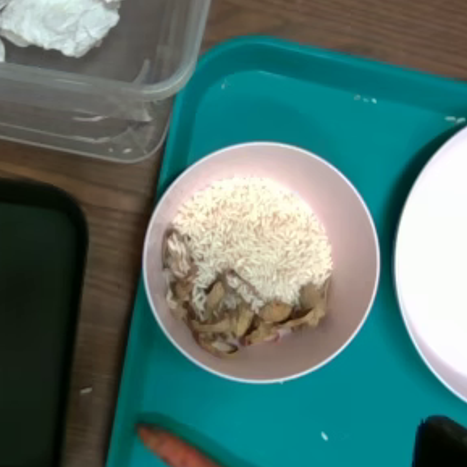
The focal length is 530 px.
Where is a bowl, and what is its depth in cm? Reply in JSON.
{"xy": [265, 362], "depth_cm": 27.6}
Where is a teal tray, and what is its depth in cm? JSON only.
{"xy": [369, 112], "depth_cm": 31.7}
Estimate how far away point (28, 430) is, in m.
0.293
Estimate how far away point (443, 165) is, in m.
0.316
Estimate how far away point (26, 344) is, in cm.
29.3
